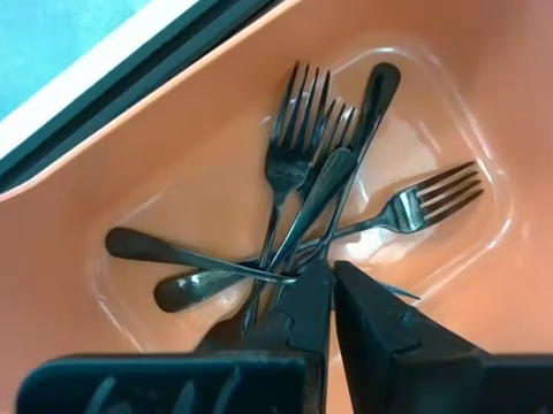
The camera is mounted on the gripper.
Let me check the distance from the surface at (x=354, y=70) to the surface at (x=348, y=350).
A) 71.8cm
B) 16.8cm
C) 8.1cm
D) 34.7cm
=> B
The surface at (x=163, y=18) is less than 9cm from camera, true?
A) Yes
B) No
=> B
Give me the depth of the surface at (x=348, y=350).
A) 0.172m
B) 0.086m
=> B
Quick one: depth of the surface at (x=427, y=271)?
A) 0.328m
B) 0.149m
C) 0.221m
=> C
